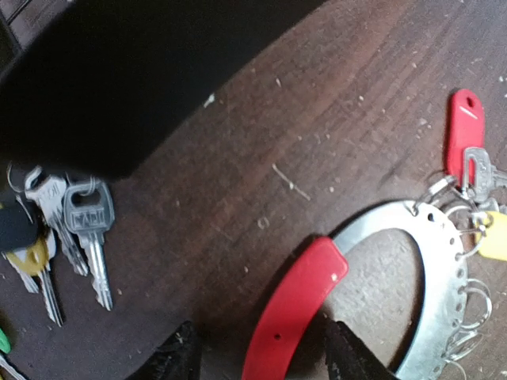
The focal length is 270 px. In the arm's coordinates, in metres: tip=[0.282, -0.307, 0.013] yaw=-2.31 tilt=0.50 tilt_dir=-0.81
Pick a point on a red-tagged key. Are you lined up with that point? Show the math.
Red-tagged key: at (467, 124)
Going straight down, the gripper lands at: (263, 334)
Error right in the picture: about 0.096 m
Error up in the picture: about 0.086 m
Picture right, in the arm's axes = (cos(yaw), sin(yaw)) = (cos(-2.31), sin(-2.31)) = (-0.674, -0.739)
Picture up, in the arm's axes = (-sin(yaw), cos(yaw)) = (0.739, -0.674)
Move = error right * picture right + error up * picture up = 0.096 * (-0.674, -0.739) + 0.086 * (0.739, -0.674) = (-0.001, -0.129) m
New position = tip + move = (0.282, -0.307) + (-0.001, -0.129) = (0.281, -0.436) m
Length of the move = sqrt((-0.001)^2 + (-0.129)^2) = 0.129 m
Lined up (within 0.02 m)? 0.129 >= 0.02, so no
